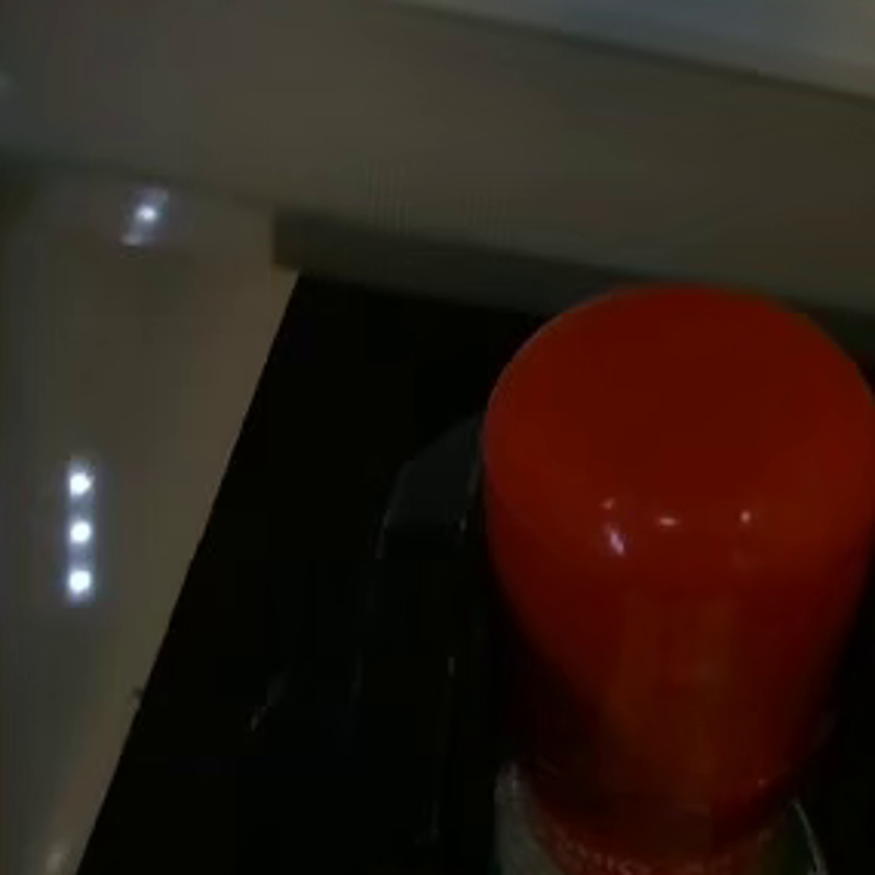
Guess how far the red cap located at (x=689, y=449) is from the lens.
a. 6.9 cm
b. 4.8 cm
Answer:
a.
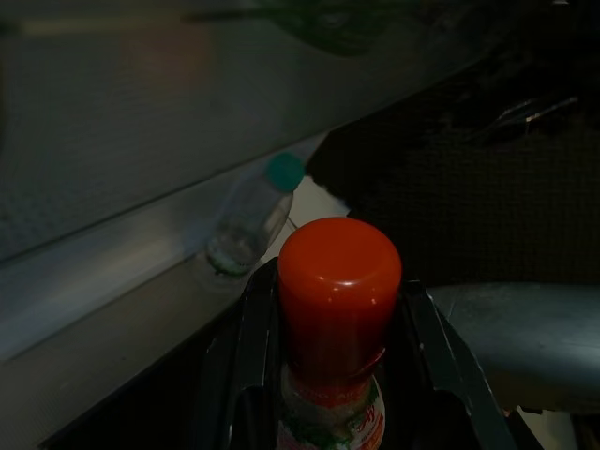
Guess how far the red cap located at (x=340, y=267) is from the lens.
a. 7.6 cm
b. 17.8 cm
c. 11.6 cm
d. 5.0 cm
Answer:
a.
